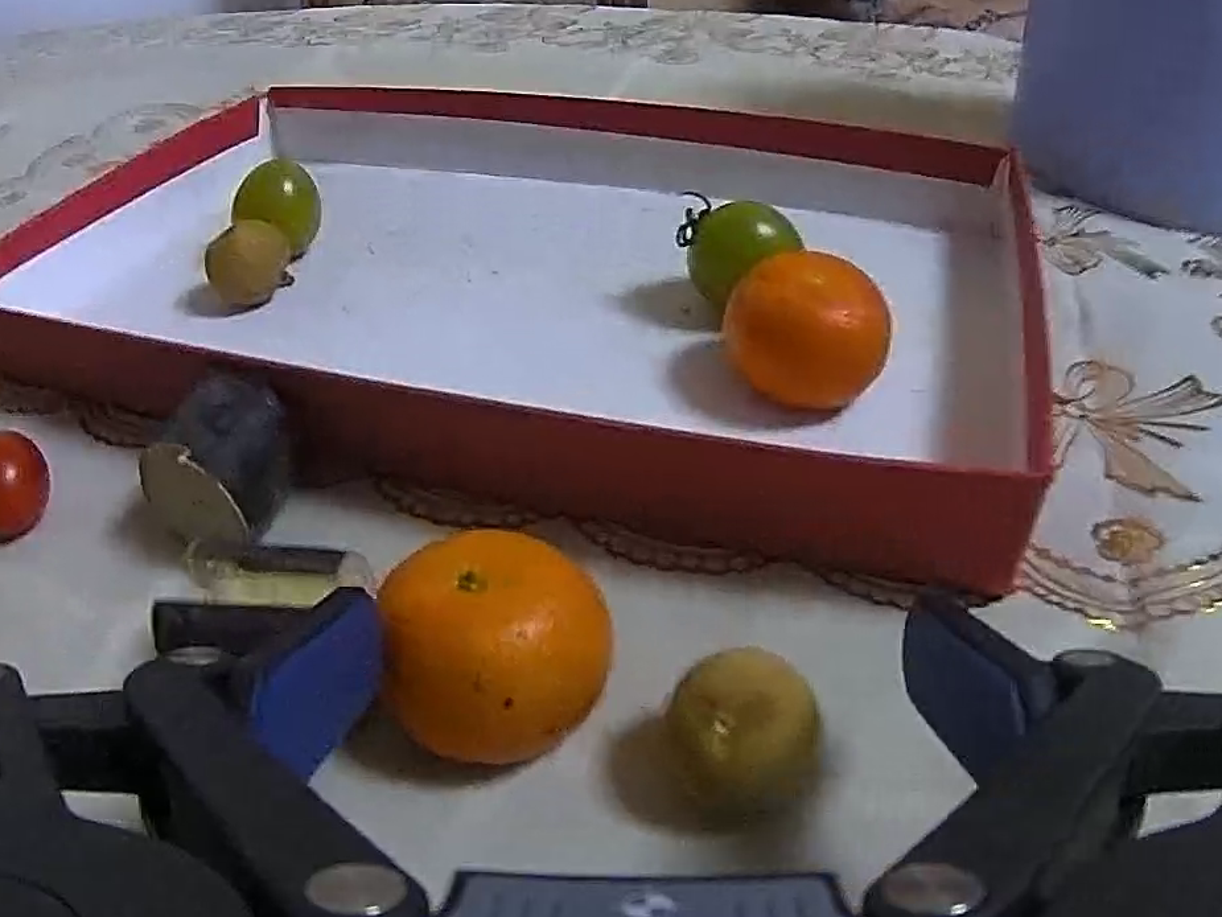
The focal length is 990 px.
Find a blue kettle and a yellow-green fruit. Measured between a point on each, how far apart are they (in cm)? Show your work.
Blue kettle: at (1183, 75), depth ≈ 34.1 cm
Yellow-green fruit: at (741, 719), depth ≈ 15.1 cm
Gap across the image ≈ 26.5 cm
Depth gap = 34.1 − 15.1 = 19.0 cm
Distance = √(gap across the image² + depth gap²) = √(26.5² + 19.0²) = 32.6 cm
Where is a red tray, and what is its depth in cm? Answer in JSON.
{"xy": [492, 320], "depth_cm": 29.4}
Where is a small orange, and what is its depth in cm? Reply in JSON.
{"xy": [500, 636], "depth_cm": 15.4}
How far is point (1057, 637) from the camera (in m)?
0.19
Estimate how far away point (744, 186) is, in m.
0.36
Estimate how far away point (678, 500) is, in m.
0.20
